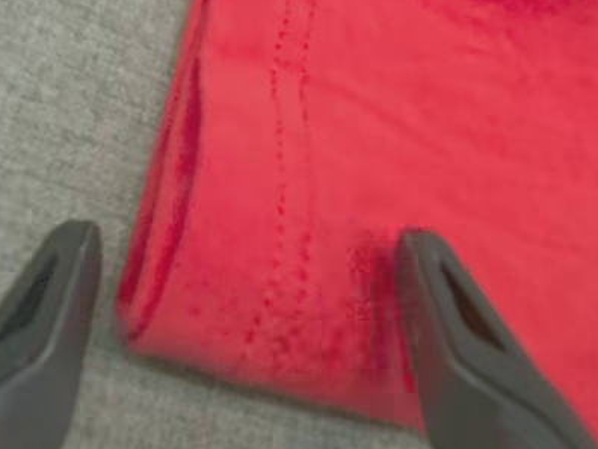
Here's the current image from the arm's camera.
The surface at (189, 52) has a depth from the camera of 112 mm.
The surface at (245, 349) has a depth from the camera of 97 mm.
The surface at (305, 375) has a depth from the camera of 100 mm.
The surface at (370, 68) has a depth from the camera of 128 mm.
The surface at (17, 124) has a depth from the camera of 99 mm.
